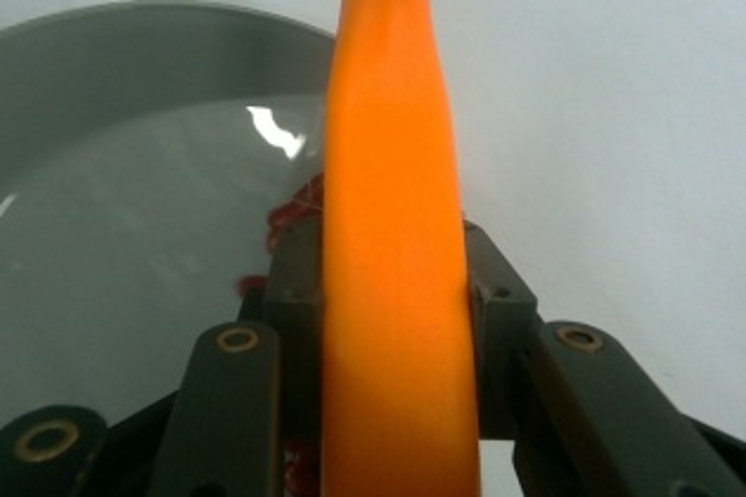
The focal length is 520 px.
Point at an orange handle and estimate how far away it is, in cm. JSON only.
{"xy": [399, 415], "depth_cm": 7.3}
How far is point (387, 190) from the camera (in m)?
0.087
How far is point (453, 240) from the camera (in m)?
0.084
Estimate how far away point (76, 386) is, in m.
0.149
